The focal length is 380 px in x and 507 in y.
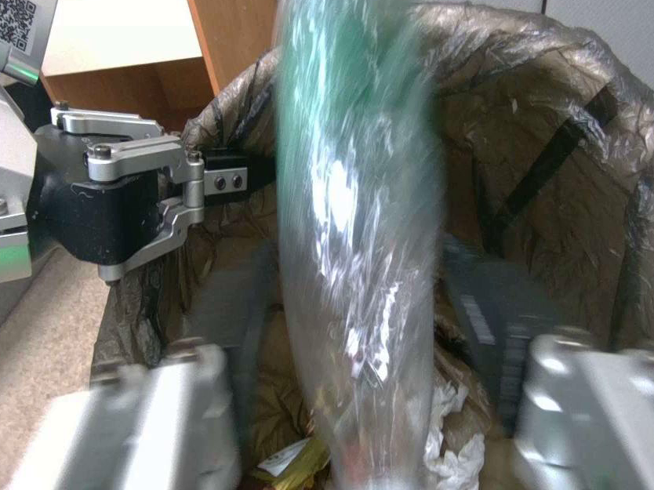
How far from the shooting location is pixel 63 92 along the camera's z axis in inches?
30.02

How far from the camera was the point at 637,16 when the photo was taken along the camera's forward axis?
745 mm

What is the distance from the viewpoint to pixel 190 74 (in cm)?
101.6

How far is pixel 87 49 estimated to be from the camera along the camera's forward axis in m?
0.711

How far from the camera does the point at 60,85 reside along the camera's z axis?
768 mm

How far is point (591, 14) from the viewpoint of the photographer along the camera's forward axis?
76.4 cm
